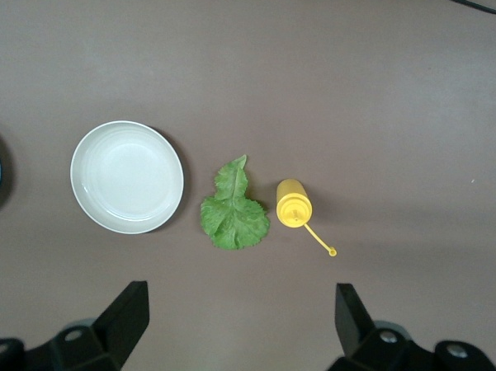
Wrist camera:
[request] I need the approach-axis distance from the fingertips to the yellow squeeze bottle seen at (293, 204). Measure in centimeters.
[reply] about 25.5cm
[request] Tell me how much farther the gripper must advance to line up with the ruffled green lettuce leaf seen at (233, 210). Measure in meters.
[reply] about 0.394m
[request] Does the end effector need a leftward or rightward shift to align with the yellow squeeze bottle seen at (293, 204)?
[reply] right
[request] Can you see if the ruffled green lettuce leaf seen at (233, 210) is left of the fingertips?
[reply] yep
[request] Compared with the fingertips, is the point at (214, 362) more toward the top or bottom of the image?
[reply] bottom
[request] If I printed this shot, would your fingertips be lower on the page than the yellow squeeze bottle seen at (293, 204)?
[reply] yep
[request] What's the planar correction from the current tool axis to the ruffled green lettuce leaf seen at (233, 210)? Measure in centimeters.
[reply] 4.2cm to the left; 4.9cm down
